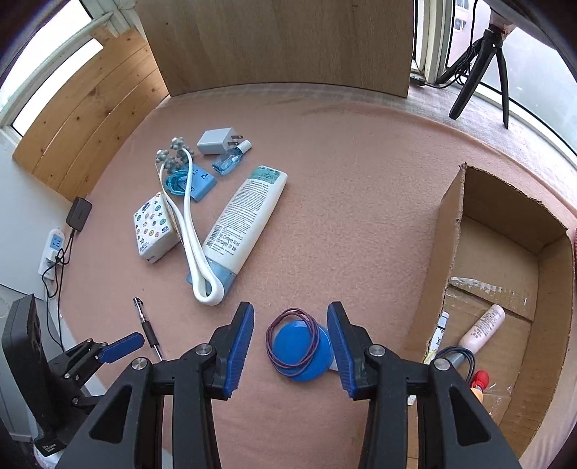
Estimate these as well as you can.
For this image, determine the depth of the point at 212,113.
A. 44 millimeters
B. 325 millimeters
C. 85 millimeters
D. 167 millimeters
B
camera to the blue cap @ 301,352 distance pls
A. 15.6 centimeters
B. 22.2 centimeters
A
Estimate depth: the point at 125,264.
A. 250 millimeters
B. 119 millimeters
A
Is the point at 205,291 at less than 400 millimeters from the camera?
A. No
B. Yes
B
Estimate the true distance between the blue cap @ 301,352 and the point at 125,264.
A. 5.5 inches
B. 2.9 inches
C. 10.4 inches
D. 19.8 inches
C
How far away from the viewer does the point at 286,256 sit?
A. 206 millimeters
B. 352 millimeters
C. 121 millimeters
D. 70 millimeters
A
